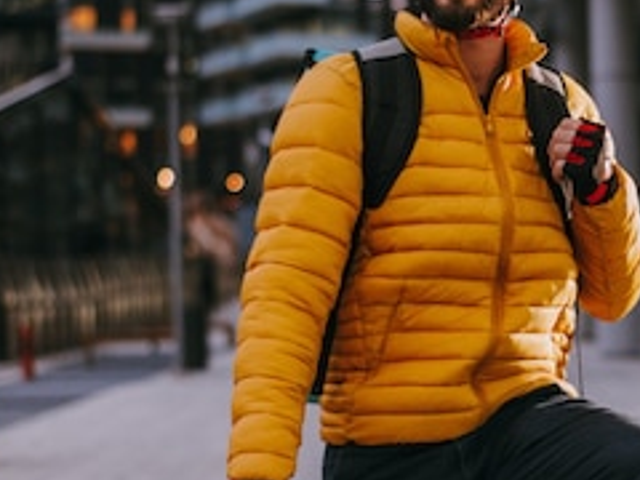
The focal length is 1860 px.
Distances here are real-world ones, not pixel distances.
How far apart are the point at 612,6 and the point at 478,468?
26.7 metres

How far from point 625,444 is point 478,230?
1.45 ft

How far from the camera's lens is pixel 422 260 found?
3.01 meters

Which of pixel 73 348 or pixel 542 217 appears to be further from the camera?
pixel 73 348

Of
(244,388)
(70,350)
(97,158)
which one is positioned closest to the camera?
(244,388)

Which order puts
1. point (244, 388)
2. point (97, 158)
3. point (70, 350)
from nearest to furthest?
point (244, 388)
point (70, 350)
point (97, 158)

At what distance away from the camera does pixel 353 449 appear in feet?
10.3

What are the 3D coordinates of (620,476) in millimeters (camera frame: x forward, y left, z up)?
(2778, -452, -356)

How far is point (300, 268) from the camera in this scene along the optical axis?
2.89 meters

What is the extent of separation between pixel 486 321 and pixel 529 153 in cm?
30

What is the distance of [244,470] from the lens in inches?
106

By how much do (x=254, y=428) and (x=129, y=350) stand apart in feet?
117

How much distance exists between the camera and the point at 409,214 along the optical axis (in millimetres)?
3011

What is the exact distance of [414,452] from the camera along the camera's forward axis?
121 inches

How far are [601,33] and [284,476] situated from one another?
89.1 ft

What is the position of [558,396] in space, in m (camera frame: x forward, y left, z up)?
(3.09, -0.40, -0.26)

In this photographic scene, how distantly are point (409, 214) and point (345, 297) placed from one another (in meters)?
0.18

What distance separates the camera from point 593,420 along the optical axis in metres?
2.91

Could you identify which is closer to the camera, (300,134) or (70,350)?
(300,134)

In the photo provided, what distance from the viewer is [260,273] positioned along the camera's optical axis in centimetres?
290

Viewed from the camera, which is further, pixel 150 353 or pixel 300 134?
pixel 150 353

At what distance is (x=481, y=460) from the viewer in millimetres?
3069

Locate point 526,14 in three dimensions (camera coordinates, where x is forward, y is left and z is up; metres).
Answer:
(44.74, -4.97, 5.42)
